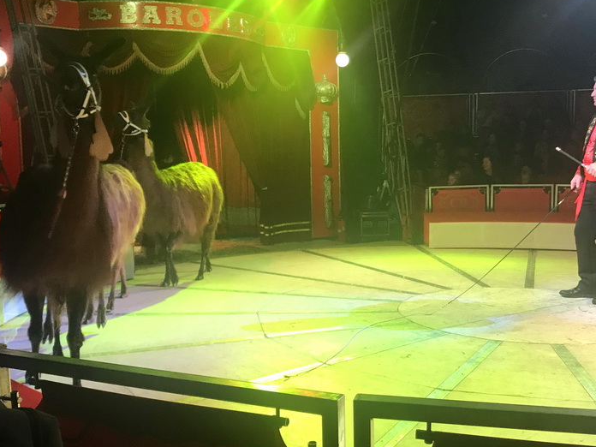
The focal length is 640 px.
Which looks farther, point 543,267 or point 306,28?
point 306,28

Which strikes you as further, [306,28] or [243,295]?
[306,28]

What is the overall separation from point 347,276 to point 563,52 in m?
10.6

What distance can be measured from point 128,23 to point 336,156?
14.3ft

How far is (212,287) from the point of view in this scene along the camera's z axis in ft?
24.7

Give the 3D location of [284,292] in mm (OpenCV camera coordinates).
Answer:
(-144, 767, 7063)

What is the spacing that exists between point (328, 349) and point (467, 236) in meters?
5.88

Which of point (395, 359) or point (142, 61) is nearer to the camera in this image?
point (395, 359)

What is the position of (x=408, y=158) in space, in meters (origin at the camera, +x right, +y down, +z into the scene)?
(2.24, -1.30, 12.81)

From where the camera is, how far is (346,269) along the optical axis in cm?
847

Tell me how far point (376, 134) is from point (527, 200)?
9.65ft

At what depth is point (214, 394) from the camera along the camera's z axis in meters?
1.63

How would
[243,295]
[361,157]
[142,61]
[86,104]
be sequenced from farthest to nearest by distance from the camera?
[361,157] → [142,61] → [243,295] → [86,104]

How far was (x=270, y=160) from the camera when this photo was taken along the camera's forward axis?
11.3 metres

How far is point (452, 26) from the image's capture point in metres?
15.0

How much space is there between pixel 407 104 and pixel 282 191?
214 inches

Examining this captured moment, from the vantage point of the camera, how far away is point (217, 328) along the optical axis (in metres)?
5.59

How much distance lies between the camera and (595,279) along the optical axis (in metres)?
6.17

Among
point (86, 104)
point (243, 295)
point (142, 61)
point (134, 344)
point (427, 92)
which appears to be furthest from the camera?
point (427, 92)

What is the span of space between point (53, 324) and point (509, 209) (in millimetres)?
8426

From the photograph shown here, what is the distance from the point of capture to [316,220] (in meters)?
12.0

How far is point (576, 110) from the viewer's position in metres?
14.9

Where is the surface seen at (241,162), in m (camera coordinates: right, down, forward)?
(-1.07, -1.17, 12.34)
